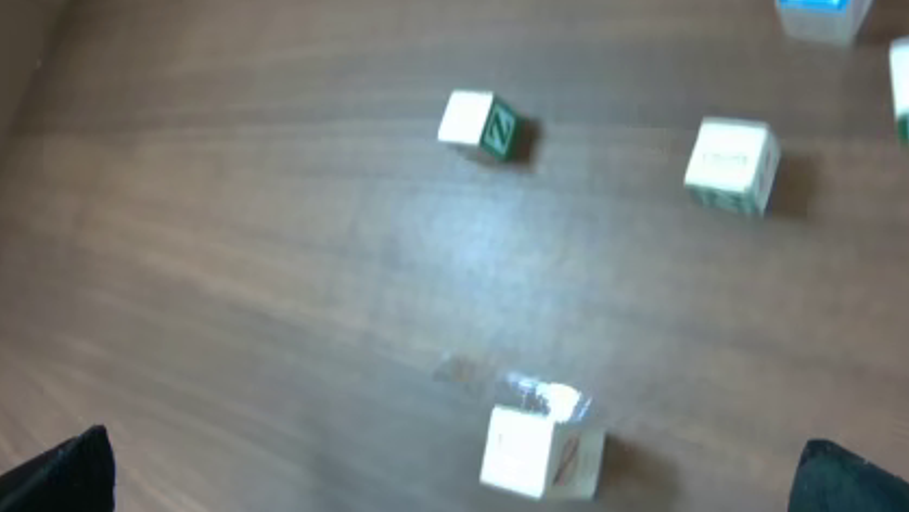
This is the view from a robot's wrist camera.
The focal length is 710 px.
Is the tower at pixel x=541, y=445 located at the right of the gripper, in this picture? (yes/no)
Yes.
How far forward is the tower at pixel x=541, y=445, measured from the fingertips along where the gripper points? No need to be exact.
About 0.14 m.
